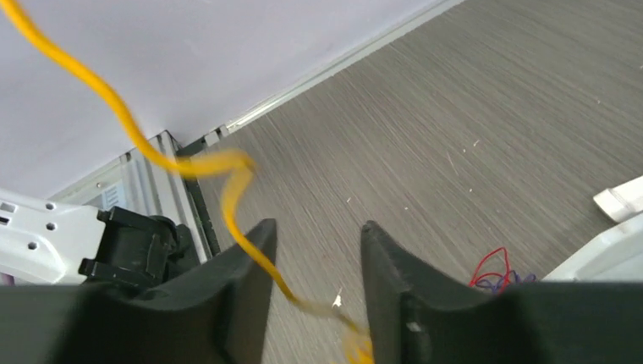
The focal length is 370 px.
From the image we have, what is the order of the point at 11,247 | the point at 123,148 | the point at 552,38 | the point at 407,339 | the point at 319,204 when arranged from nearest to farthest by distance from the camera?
the point at 407,339 → the point at 11,247 → the point at 319,204 → the point at 552,38 → the point at 123,148

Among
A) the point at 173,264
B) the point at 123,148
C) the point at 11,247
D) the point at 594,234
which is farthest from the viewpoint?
the point at 123,148

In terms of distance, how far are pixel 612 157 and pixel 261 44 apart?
1.641ft

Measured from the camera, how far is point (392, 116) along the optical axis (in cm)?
49.7

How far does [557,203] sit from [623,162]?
83 millimetres

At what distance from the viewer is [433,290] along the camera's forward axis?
0.248ft

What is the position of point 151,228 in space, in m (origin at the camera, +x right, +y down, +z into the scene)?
(-0.158, 0.043, 0.340)

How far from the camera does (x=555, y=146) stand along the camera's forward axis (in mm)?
402

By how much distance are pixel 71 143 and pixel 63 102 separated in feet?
0.24

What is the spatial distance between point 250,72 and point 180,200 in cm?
24.9

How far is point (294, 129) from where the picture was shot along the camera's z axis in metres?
0.54

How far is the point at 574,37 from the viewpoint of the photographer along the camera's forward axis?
18.98 inches

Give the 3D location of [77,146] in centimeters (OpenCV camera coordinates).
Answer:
(-38.6, -5.5, 57.7)

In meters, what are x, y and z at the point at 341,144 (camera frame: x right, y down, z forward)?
(0.027, -0.051, 0.496)

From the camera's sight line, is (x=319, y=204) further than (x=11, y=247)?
Yes

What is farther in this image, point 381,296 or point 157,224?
point 157,224

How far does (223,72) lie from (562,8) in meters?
0.52

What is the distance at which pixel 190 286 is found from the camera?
8.0cm

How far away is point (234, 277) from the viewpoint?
8.6 cm

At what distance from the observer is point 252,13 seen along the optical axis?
558 mm

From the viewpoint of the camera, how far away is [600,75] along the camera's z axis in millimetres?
438

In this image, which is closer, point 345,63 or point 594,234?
point 594,234

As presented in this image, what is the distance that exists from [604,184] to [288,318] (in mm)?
352
